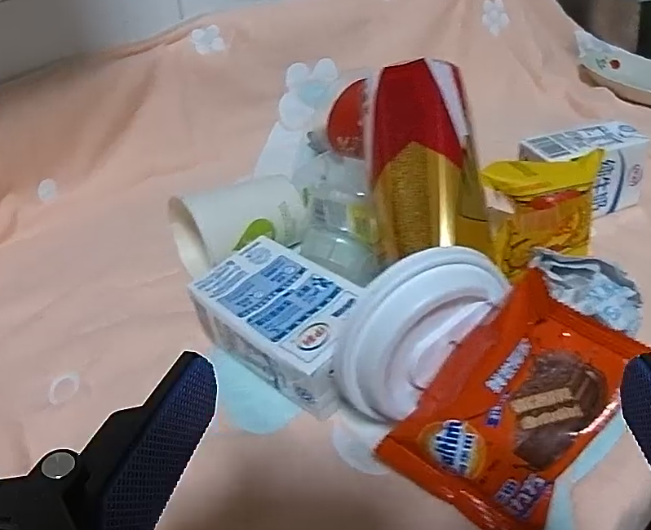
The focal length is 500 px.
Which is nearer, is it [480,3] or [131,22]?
[131,22]

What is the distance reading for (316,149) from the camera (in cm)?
50.7

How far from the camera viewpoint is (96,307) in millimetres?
347

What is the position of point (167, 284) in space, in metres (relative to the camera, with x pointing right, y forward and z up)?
(-0.118, 0.361, -0.016)

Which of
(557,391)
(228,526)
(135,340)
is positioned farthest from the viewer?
(135,340)

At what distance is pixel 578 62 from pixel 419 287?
574 millimetres

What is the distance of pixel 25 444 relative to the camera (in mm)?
253

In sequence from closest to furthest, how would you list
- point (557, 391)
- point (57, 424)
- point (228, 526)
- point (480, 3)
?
point (557, 391) → point (228, 526) → point (57, 424) → point (480, 3)

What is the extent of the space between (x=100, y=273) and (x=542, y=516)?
0.350 meters

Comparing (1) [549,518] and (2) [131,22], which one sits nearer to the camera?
(1) [549,518]

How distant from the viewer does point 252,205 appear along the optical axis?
1.097ft

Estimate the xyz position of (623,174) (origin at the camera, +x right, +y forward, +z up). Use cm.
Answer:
(23.1, 33.8, 6.8)

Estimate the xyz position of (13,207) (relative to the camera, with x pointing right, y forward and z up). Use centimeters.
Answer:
(-31.9, 43.6, 4.7)

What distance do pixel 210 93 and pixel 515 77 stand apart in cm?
36.0

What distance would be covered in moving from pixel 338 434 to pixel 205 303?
0.341ft

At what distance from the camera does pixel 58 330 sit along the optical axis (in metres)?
0.331

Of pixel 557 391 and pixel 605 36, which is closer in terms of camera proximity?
pixel 557 391

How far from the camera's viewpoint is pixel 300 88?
540mm

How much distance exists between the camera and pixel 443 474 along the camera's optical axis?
0.202m

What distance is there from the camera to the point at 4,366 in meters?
0.305

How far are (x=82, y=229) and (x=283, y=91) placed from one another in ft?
0.855

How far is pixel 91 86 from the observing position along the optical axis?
437mm

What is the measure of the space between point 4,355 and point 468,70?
0.566 m
